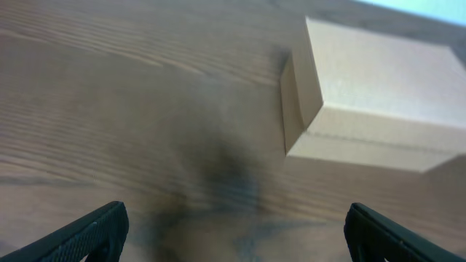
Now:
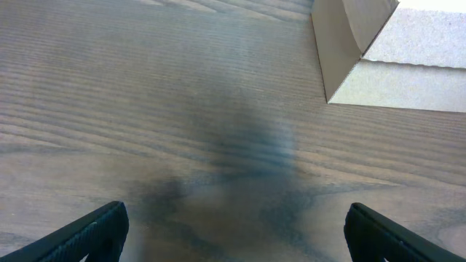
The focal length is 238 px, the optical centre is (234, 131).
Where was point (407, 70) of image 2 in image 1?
[338, 140]
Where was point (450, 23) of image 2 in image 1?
[357, 117]
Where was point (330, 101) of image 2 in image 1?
[288, 154]
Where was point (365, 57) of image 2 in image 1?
[308, 130]
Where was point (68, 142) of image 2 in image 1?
[81, 178]
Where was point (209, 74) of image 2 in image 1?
[196, 127]
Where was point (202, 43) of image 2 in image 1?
[192, 101]
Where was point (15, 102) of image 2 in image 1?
[39, 142]
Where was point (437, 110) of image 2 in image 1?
[367, 165]
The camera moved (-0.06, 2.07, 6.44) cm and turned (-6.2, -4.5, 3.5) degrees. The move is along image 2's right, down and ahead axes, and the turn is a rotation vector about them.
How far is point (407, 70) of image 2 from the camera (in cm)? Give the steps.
In image 1: (338, 140)
Lens distortion: small
With the camera's turn undone = (338, 140) rotated by (6.2, 4.5, -3.5) degrees = (361, 107)
Shift in x = 361 - 407 = -46 px
Pixels from centre = 361 - 234 = 127 px
Depth = (focal length * move right - pixels from centre * move ahead) / shift = (238 * (-0.06) - 127 * 6.44) / (-46) = (-14.28 - 817.88) / (-46) = -832.16 / (-46) = 18.1 cm
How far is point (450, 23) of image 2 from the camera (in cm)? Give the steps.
In image 1: (357, 117)
Lens distortion: small
With the camera's turn undone = (357, 117) rotated by (6.2, 4.5, -3.5) degrees = (382, 81)
Shift in x = 382 - 450 = -68 px
Pixels from centre = 382 - 234 = 148 px
Depth = (focal length * move right - pixels from centre * move ahead) / shift = (238 * (-0.06) - 148 * 6.44) / (-68) = (-14.28 - 953.12) / (-68) = -967.4 / (-68) = 14.2 cm
